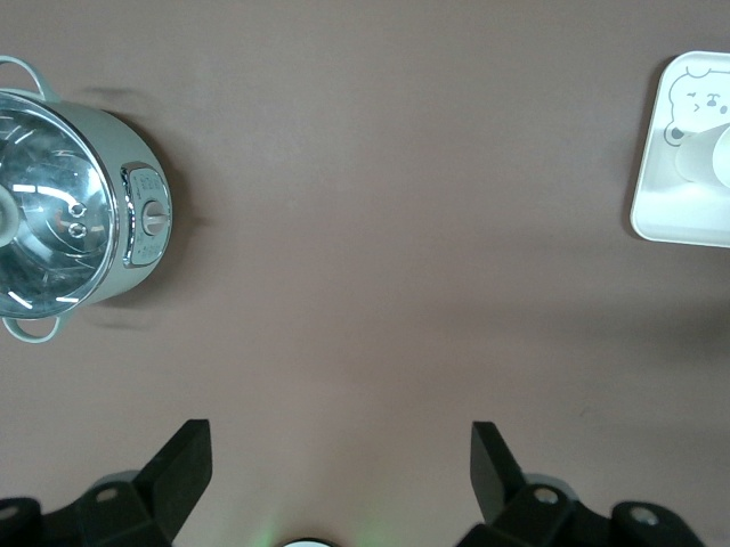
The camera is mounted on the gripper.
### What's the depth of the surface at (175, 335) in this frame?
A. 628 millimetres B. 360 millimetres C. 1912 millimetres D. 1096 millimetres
A

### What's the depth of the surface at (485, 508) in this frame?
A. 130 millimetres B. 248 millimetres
A

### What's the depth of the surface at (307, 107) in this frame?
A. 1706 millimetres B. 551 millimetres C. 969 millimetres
B

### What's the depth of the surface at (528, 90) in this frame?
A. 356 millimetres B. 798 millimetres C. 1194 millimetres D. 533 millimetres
D

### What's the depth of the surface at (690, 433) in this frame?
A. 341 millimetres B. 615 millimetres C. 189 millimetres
B

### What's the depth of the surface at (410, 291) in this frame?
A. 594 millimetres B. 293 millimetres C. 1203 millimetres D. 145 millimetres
A

